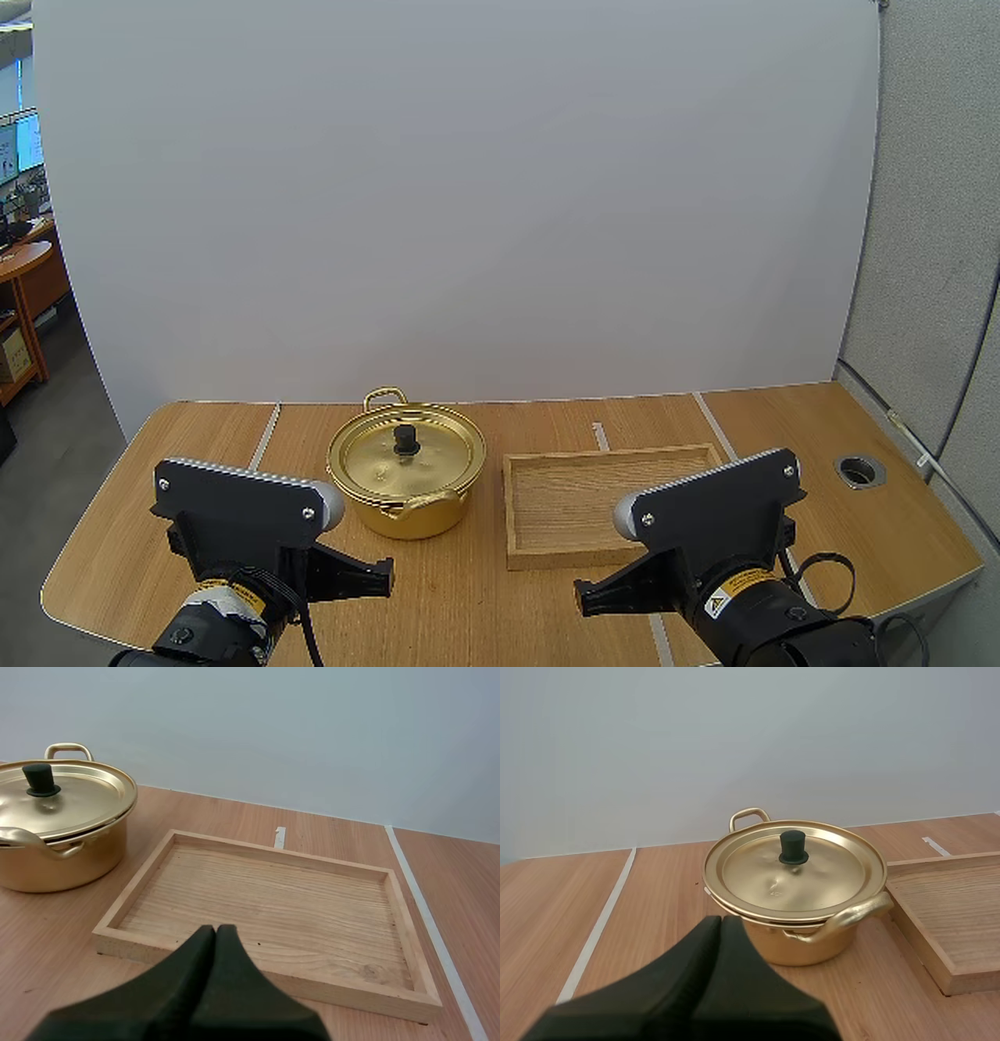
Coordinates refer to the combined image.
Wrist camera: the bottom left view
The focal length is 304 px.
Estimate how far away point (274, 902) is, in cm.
29.8
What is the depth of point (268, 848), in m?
0.345
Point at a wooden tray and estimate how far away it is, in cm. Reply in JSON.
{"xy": [266, 900], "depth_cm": 30.0}
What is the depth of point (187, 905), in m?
0.283
